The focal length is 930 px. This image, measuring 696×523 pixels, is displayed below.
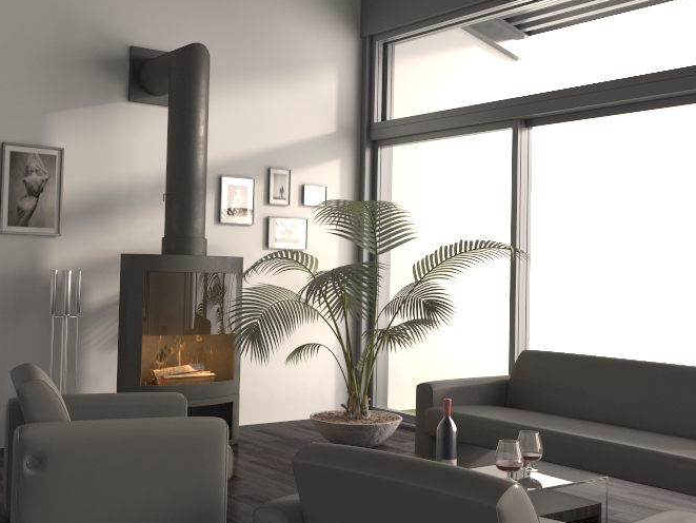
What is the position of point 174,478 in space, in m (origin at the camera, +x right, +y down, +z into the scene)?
(-0.70, 0.87, 3.77)

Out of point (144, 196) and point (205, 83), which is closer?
point (205, 83)

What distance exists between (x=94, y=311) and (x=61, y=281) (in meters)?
0.31

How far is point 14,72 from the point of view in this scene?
5.92m

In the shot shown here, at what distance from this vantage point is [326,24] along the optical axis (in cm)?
740

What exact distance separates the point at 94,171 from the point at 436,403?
9.14 feet

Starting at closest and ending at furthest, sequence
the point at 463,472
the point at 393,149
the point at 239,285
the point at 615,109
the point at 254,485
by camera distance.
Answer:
the point at 463,472 < the point at 254,485 < the point at 615,109 < the point at 239,285 < the point at 393,149

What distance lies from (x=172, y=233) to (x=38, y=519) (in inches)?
104

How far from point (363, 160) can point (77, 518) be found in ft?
14.8

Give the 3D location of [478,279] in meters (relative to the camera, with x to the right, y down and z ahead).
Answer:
(1.18, 0.16, 8.44)

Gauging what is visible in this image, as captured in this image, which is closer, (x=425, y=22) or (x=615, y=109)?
(x=615, y=109)

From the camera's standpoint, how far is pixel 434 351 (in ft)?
26.6

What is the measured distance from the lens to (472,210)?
8.38 metres

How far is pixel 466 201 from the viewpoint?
329 inches

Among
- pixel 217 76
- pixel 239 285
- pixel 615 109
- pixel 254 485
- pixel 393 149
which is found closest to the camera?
pixel 254 485

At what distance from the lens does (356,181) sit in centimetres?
759

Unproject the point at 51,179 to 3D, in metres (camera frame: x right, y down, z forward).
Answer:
(-1.93, -0.53, 6.06)

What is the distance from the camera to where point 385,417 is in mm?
6301

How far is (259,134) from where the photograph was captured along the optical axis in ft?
23.1

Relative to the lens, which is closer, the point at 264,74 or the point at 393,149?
the point at 264,74

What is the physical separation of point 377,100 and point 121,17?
7.15 ft

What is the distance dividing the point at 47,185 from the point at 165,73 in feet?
3.47

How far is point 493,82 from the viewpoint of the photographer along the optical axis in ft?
28.0
